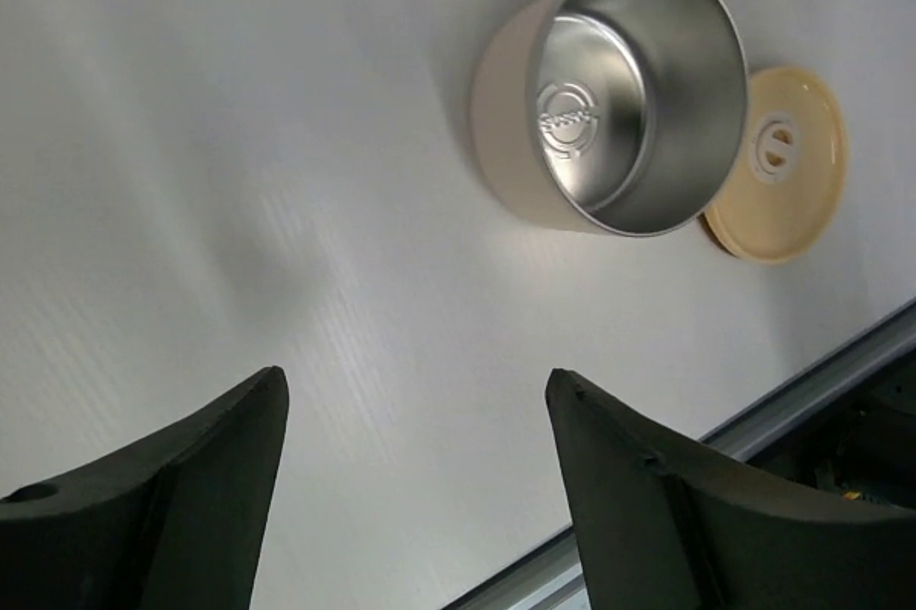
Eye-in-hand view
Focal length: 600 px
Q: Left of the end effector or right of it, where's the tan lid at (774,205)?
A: Right.
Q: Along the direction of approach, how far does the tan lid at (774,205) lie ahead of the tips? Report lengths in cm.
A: Approx. 20.0 cm.
